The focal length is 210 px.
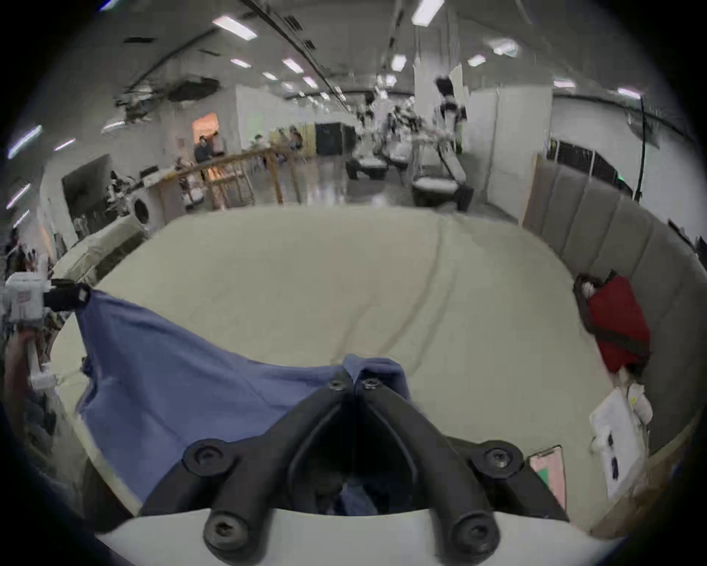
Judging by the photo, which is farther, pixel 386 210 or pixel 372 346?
pixel 386 210

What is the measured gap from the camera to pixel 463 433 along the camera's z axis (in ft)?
0.681

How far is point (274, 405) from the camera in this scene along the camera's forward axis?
0.190 metres

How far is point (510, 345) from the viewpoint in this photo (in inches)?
12.20

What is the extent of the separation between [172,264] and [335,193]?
101.21 inches

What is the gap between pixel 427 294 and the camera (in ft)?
1.398

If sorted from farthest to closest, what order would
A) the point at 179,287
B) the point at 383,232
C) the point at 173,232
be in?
the point at 173,232 → the point at 383,232 → the point at 179,287

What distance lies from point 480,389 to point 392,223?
606 millimetres

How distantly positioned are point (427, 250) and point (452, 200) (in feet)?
6.008

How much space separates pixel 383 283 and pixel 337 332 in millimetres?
161

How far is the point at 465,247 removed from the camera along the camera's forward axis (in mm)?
591

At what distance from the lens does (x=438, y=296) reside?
42.0 centimetres

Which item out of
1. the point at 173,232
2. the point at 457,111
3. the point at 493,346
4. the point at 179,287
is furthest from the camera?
the point at 457,111

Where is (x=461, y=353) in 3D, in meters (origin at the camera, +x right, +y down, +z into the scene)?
(0.182, 0.117, 0.309)

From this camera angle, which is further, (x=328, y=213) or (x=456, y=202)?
(x=456, y=202)

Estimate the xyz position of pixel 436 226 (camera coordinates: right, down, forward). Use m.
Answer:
(0.310, -0.213, 0.721)

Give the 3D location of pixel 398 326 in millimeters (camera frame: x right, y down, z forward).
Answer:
(80, 77, 360)

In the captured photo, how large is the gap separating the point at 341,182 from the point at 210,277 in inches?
133.70

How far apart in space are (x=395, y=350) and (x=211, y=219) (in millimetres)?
1062

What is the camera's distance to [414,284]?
0.451 meters

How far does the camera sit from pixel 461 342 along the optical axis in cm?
32.5

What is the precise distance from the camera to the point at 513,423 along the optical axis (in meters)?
0.200
